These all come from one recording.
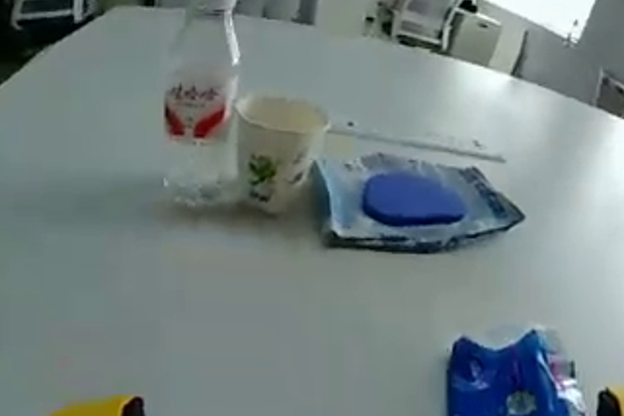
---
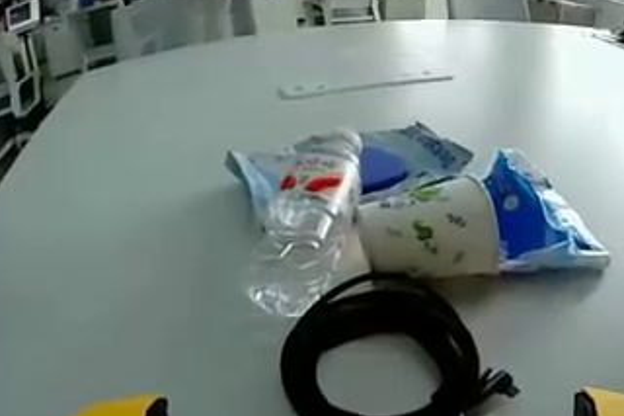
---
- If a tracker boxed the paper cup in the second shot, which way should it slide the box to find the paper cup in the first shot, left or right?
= left
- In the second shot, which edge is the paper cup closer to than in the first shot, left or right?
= right
